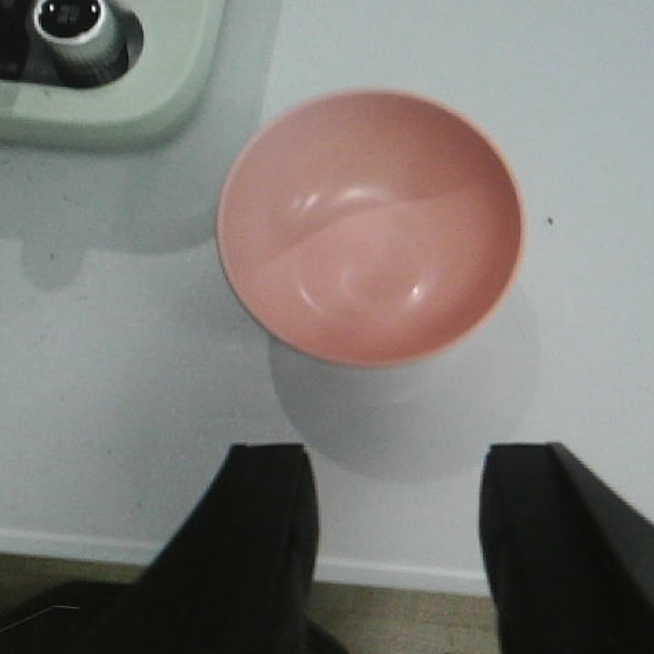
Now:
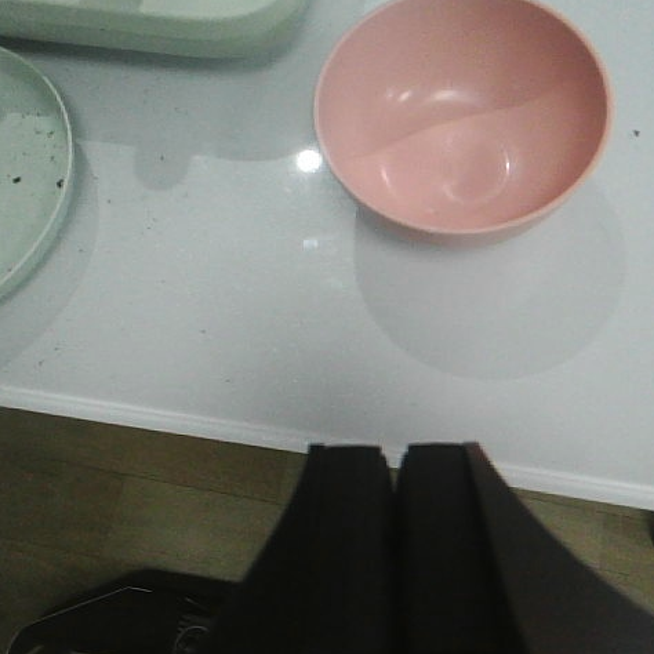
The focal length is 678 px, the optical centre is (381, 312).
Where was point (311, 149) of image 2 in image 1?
hidden
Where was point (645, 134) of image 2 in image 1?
[558, 222]
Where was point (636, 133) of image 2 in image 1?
[550, 220]
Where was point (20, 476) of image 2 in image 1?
out of view
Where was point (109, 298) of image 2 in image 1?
[0, 420]
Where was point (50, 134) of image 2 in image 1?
out of view
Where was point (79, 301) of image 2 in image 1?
out of view
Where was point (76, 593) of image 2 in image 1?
[0, 612]
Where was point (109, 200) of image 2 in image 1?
out of view
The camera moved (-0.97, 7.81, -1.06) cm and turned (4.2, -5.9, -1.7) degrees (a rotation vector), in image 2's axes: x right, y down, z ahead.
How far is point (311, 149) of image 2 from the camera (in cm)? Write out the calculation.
Match in image 1: hidden, so can't triangulate
Estimated depth ~ 37.6 cm
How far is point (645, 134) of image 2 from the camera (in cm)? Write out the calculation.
Match in image 1: (558, 222)
Lens distortion: small
With the camera's turn undone = (558, 222) rotated by (-4.2, 5.9, 1.7) degrees = (635, 277)
Disparity in y = 277 - 134 = 143 px
Pixels from centre = 277 - 312 = -35 px
Depth = (focal length * move down - pixels from centre * move ahead) / disparity = (678 * 7.81 - (-35) * (-1.06)) / 143 = (5295.18 - 37.1) / 143 = 5258.08 / 143 = 36.8 cm
